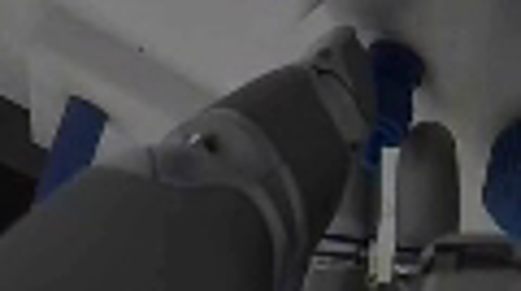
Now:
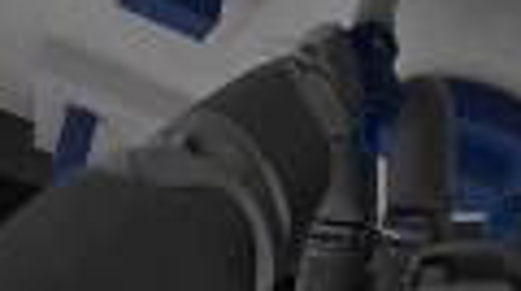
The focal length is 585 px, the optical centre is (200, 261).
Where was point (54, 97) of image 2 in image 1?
[53, 83]
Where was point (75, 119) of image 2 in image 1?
[78, 113]
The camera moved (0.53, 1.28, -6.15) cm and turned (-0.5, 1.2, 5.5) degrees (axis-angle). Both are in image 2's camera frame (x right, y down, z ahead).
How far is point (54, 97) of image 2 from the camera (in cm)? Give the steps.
Match in image 1: (53, 83)
Lens distortion: too large to triangulate
Depth by eye ≈ 25.7 cm
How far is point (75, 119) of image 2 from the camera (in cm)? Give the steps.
Match in image 1: (78, 113)
Lens distortion: too large to triangulate
Depth by eye ≈ 25.8 cm
